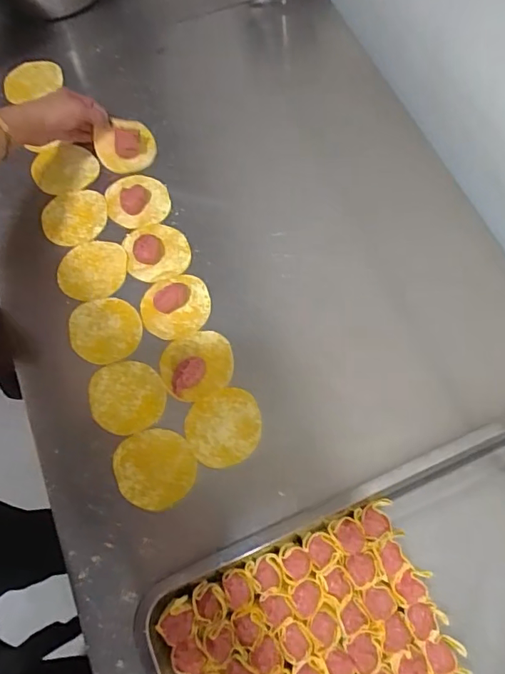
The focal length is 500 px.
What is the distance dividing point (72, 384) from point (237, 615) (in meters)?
0.471

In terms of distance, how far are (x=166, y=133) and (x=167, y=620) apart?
618mm

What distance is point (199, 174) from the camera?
0.688 metres

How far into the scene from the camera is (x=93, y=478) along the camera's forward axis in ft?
1.743

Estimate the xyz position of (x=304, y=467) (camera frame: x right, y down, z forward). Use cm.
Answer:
(5.8, 14.3, 54.6)

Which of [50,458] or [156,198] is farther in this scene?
[156,198]

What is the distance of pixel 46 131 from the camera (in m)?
0.617

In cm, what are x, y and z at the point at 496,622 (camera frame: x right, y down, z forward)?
(41.6, 48.6, 84.8)

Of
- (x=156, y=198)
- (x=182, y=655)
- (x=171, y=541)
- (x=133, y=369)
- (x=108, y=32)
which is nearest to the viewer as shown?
(x=182, y=655)

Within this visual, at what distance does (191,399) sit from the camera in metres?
0.560

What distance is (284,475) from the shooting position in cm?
53.5

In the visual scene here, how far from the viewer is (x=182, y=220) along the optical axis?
654 mm

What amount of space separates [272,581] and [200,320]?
292 millimetres

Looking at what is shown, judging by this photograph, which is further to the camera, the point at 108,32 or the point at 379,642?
the point at 108,32

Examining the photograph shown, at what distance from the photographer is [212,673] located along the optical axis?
0.439 metres

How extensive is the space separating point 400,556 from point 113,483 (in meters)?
0.300

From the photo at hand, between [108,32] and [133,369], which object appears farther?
[108,32]

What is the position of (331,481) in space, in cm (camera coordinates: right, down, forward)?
(8.5, 15.6, 53.5)

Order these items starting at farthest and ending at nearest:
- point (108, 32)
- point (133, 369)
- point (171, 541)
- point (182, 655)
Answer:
point (108, 32)
point (133, 369)
point (171, 541)
point (182, 655)

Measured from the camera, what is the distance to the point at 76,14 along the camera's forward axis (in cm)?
77.1

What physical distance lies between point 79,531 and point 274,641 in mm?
221

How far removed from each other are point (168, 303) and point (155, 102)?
1.214 ft

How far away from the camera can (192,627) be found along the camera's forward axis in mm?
451
